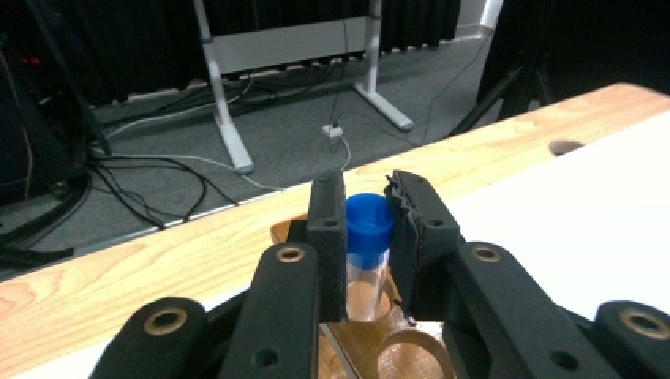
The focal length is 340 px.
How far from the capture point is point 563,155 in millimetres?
337

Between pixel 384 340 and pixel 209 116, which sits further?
pixel 209 116

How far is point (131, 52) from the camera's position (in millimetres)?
1634

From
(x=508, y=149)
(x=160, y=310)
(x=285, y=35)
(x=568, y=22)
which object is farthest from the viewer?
(x=285, y=35)

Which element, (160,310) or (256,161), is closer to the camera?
(160,310)

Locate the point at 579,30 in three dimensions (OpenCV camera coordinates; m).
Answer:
(0.797, -0.515, 1.101)

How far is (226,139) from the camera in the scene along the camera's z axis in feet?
4.706

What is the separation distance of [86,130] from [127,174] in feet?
0.679

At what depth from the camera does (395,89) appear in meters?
1.897

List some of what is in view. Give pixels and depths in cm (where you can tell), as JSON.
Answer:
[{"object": "rack", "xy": [400, 351]}, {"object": "blue cap", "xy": [368, 226], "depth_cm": 9.4}]

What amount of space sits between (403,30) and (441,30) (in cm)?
31.7

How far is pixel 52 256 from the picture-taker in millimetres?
1016

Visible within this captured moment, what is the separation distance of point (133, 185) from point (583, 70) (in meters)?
1.634

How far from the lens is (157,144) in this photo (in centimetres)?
148.4

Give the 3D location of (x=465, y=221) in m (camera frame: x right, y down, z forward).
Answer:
(0.103, 0.025, 0.266)

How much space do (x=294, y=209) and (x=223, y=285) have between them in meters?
0.089

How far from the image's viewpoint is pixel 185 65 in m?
1.782

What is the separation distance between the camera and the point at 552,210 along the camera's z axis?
0.910 ft
